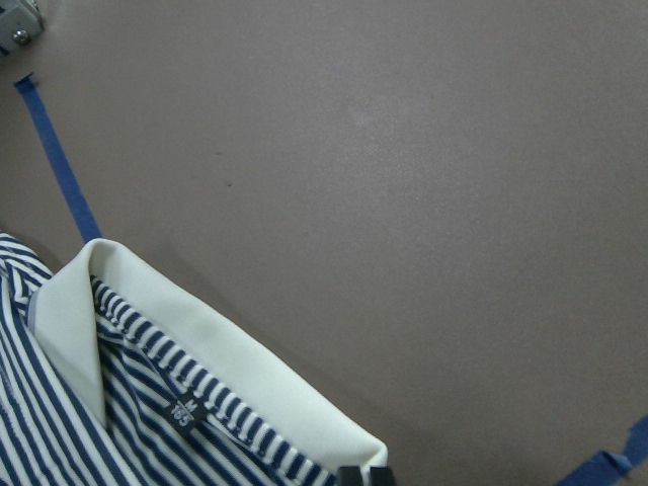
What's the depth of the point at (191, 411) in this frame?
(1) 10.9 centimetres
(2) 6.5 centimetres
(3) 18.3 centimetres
3
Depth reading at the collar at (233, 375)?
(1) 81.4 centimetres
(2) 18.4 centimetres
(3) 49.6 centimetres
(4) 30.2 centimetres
2
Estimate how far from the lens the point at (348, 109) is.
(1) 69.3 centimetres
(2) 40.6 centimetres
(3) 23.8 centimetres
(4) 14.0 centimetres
3
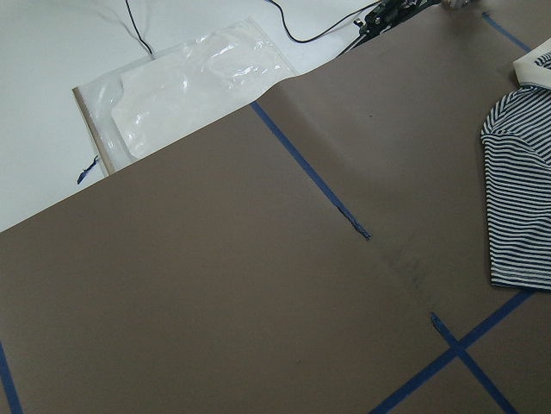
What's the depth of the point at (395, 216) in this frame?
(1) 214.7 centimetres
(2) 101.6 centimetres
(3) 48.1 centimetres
3
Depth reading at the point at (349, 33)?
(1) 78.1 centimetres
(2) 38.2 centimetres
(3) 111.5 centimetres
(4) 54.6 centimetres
1
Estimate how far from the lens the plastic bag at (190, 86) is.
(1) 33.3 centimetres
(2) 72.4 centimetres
2
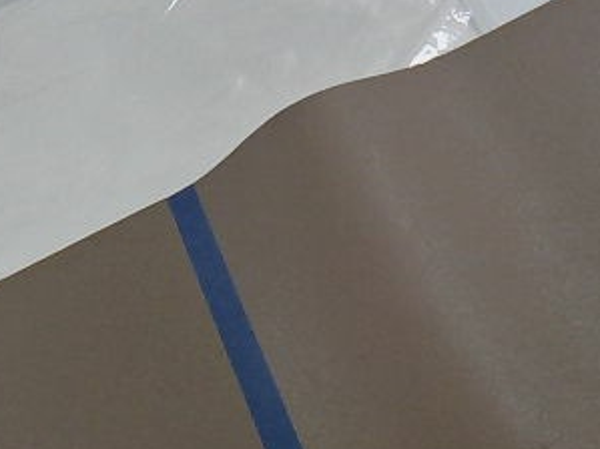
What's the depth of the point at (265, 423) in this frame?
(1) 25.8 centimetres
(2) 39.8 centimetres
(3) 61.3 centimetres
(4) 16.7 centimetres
1
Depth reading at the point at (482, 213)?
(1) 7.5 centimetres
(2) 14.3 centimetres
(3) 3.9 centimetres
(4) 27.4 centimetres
4
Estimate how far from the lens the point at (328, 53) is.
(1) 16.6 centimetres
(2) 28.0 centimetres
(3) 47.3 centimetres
3
